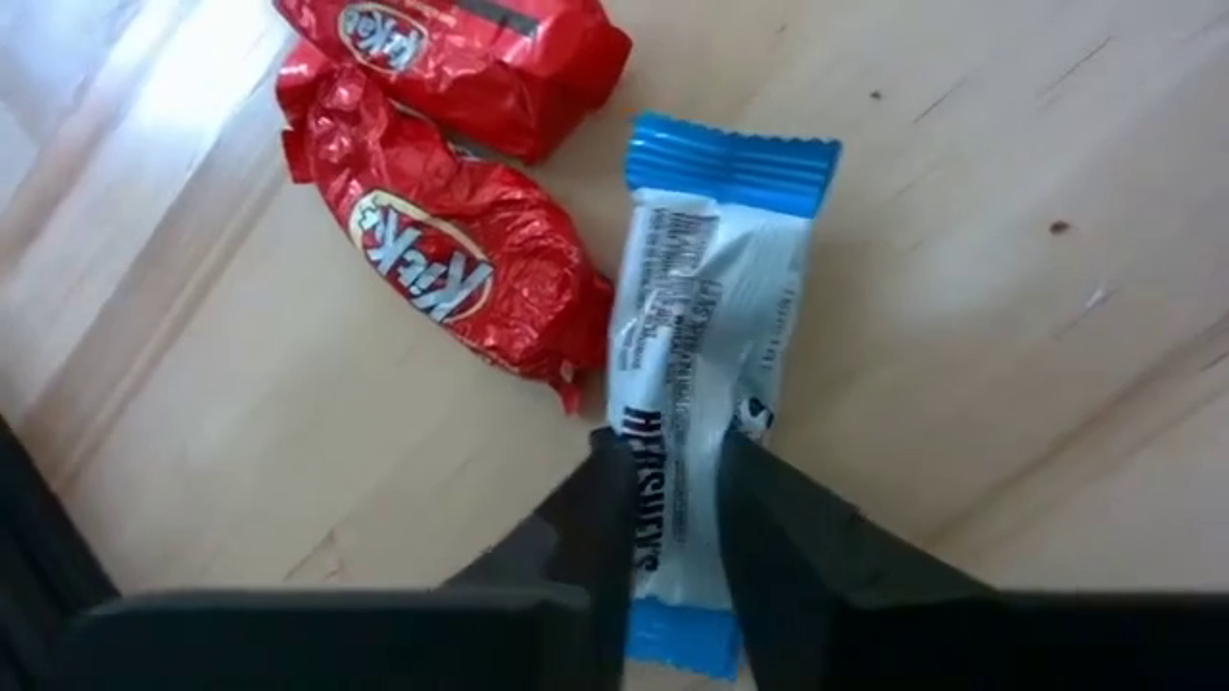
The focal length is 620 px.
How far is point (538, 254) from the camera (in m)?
0.11
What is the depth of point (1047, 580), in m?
0.10
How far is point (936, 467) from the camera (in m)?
0.11
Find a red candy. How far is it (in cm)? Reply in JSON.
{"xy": [457, 229], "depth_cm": 11.3}
